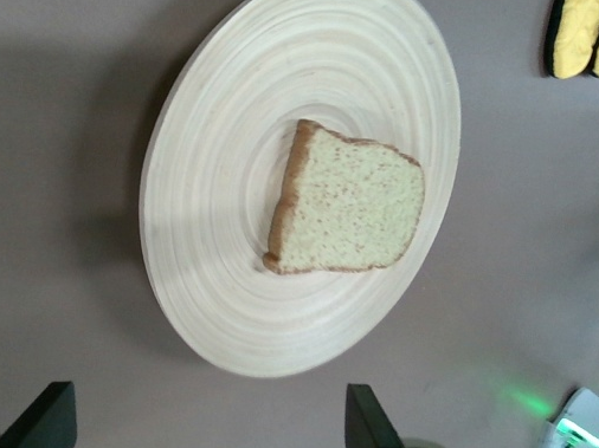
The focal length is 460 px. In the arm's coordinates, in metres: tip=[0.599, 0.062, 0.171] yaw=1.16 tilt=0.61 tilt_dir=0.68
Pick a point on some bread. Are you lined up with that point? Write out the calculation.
Bread: pixel (349, 199)
Where the gripper would land if lowered vertically: (86, 259)
Gap right in the image ~ 0.204 m
Gap up in the image ~ 0.014 m
Image right, in the arm's axes = (cos(yaw), sin(yaw)) = (cos(1.16), sin(1.16)) = (0.399, 0.917)
Image up, in the arm's axes = (-sin(yaw), cos(yaw)) = (-0.917, 0.399)
Move = gap right * image right + gap up * image up = 0.204 * (0.399, 0.917) + 0.014 * (-0.917, 0.399) = (0.069, 0.193) m
Goal = tip + move = (0.599, 0.062) + (0.069, 0.193) = (0.668, 0.255) m
Distance to move = sqrt(0.069**2 + 0.193**2) = 0.205 m
Lined up (within 0.02 m)? 0.205 >= 0.02, so no
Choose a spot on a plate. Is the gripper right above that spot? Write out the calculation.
Plate: pixel (212, 184)
Where the gripper would land if lowered vertically: (86, 259)
Gap right in the image ~ 0.085 m
Gap up in the image ~ 0.040 m
Image right, in the arm's axes = (cos(yaw), sin(yaw)) = (cos(1.16), sin(1.16)) = (0.399, 0.917)
Image up, in the arm's axes = (-sin(yaw), cos(yaw)) = (-0.917, 0.399)
Move = gap right * image right + gap up * image up = 0.085 * (0.399, 0.917) + 0.040 * (-0.917, 0.399) = (-0.003, 0.094) m
Goal = tip + move = (0.599, 0.062) + (-0.003, 0.094) = (0.596, 0.156) m
Distance to move = sqrt((-0.003)**2 + 0.094**2) = 0.094 m
Lined up (within 0.02 m)? 0.094 >= 0.02, so no
